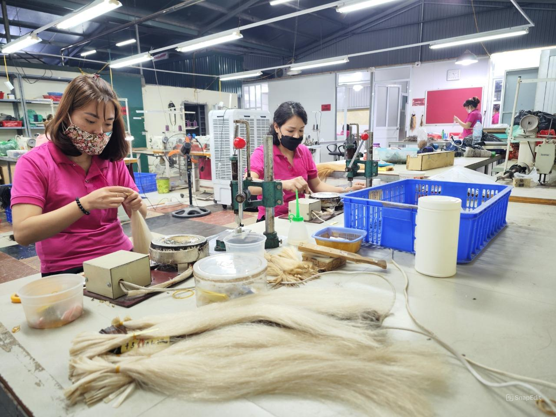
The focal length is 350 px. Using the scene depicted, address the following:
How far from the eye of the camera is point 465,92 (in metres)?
9.95

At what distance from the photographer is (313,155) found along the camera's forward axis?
28.3 ft

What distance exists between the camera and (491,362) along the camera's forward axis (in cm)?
83

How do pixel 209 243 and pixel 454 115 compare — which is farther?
pixel 454 115

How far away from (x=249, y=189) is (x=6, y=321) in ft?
3.46

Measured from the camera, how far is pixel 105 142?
5.41ft

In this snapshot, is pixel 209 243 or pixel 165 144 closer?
pixel 209 243

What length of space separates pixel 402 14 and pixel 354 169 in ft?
35.7

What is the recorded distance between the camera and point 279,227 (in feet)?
6.67

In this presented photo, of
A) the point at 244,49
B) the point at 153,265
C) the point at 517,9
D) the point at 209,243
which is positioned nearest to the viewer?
the point at 153,265

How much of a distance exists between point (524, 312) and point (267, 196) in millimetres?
999

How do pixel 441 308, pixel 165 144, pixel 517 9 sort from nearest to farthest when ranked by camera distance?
pixel 441 308
pixel 165 144
pixel 517 9

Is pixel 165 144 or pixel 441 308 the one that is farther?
pixel 165 144

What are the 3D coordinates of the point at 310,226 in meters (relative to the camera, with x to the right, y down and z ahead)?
(0.19, 0.10, 2.02)

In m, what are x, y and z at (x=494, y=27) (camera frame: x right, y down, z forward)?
(5.95, -4.97, 9.63)

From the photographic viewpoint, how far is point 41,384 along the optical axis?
0.77 m

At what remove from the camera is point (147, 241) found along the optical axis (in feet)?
5.65

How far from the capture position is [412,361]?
769 millimetres

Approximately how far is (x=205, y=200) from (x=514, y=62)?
349 inches

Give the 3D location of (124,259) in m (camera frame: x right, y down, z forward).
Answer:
(-0.52, 0.18, 1.20)

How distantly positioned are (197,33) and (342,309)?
37.9ft

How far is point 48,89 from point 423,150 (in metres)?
9.43

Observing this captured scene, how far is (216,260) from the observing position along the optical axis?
1.11 metres
